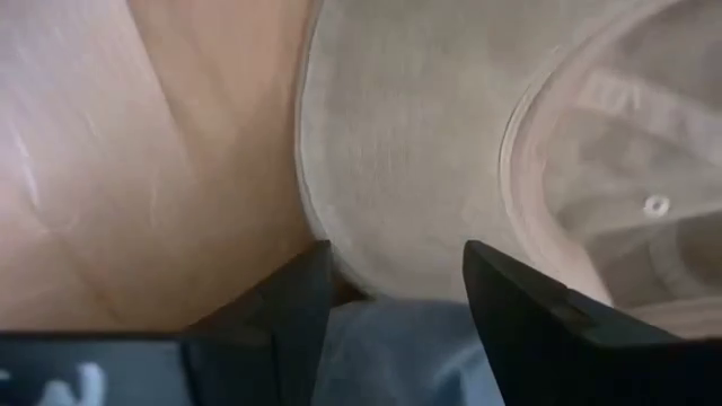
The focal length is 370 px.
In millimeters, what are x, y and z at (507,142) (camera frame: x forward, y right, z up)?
(129, 52, 21)

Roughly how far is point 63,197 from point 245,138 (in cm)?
5.2

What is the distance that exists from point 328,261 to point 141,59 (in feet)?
0.24

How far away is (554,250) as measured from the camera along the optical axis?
0.15 meters

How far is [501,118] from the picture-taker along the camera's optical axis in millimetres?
125

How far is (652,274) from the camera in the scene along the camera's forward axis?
162 mm

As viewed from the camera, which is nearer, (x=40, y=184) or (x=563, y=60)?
(x=40, y=184)

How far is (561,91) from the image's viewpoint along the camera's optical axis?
0.417 ft

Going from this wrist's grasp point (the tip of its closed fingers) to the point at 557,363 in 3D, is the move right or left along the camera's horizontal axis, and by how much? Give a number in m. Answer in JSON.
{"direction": "right", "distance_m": 0.024}

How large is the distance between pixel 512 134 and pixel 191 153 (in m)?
0.11

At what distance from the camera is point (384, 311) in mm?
118

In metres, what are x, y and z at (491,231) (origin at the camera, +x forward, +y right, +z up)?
(0.140, 0.050, -0.012)

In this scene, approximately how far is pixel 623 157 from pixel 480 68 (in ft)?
0.24

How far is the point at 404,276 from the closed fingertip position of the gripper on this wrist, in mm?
29

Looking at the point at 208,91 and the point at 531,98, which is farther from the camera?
the point at 531,98

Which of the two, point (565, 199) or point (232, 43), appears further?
point (565, 199)

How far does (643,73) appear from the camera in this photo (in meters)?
0.13

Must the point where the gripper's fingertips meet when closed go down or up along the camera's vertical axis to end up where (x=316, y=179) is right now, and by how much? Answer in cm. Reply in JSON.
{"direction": "up", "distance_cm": 2.5}

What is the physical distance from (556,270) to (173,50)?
0.16 m

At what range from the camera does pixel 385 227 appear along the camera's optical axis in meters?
0.13

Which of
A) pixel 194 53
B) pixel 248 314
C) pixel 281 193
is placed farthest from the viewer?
pixel 281 193

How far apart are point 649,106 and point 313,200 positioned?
0.415 feet

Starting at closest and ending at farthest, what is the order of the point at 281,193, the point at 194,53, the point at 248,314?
the point at 248,314, the point at 194,53, the point at 281,193

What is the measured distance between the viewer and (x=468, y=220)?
136 mm

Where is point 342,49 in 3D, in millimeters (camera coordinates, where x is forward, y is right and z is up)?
(103, -5, 43)

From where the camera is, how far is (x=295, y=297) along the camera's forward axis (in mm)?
73

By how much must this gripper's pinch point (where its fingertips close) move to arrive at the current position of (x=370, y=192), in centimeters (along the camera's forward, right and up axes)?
(1.6, -0.7, 2.2)
